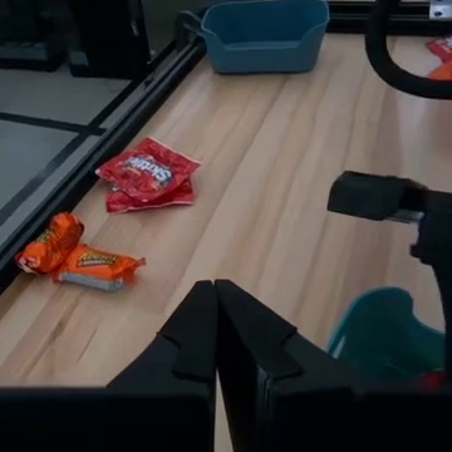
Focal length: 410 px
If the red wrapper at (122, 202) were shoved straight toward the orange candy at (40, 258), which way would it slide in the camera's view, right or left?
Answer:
left
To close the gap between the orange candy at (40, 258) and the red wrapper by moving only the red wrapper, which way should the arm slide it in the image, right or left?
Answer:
left
